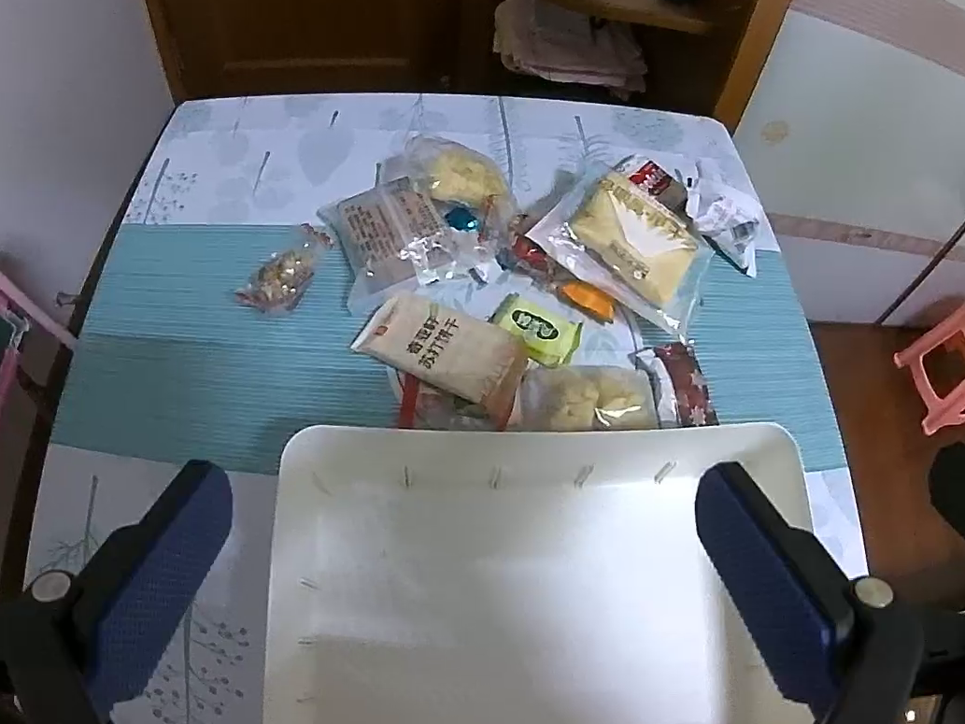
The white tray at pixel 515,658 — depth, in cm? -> 31.7 centimetres from the camera.
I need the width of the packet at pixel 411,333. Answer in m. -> Looks like 0.059 metres.
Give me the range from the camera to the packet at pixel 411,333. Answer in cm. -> Maybe 42.6 centimetres.
